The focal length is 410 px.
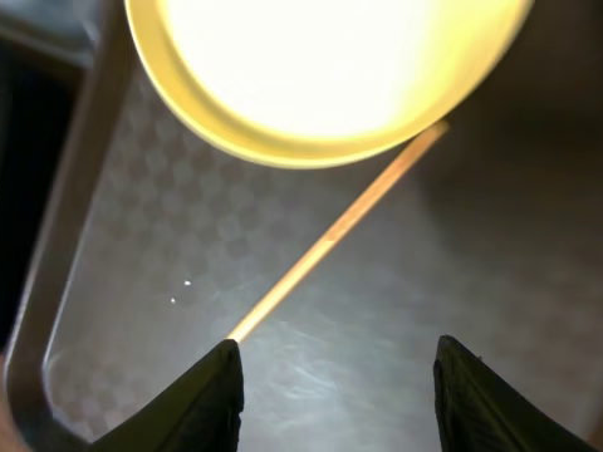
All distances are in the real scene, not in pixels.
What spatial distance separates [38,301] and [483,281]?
0.802 ft

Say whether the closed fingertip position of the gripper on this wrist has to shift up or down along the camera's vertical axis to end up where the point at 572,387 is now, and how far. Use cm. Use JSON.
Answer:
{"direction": "down", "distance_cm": 3.9}

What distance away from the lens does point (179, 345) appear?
0.753ft

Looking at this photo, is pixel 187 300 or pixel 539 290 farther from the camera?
pixel 187 300

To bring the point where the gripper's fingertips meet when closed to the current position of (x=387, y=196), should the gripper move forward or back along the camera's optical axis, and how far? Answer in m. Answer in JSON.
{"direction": "forward", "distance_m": 0.099}

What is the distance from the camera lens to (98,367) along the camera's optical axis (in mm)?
245

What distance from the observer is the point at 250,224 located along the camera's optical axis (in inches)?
8.44

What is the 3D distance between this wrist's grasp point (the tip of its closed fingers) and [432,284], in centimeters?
11.1

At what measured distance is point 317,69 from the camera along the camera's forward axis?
0.198 metres

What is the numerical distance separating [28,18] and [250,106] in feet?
0.461

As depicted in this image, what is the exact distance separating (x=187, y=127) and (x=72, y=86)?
0.074m

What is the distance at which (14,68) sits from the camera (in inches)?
9.38

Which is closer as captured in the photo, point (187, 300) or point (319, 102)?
point (319, 102)

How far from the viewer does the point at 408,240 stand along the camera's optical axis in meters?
0.192

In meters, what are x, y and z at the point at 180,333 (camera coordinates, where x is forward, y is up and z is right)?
(0.229, -0.059, -0.066)

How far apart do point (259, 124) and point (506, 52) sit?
0.121m

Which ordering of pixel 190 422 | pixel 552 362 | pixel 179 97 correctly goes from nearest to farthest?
1. pixel 190 422
2. pixel 552 362
3. pixel 179 97

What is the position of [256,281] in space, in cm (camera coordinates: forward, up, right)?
(21.5, -2.9, -2.3)

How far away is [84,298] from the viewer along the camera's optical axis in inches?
9.66

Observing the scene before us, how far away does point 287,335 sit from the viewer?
211 millimetres

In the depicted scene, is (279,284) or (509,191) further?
(279,284)

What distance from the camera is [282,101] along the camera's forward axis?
20.4cm

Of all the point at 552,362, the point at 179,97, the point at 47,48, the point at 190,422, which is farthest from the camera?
the point at 47,48

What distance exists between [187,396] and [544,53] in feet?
0.635

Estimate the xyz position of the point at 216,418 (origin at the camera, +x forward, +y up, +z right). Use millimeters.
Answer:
(80, -37, -16)

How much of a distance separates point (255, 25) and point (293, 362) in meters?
0.172

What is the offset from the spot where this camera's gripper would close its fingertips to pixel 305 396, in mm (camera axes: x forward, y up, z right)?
(115, -53, -4)
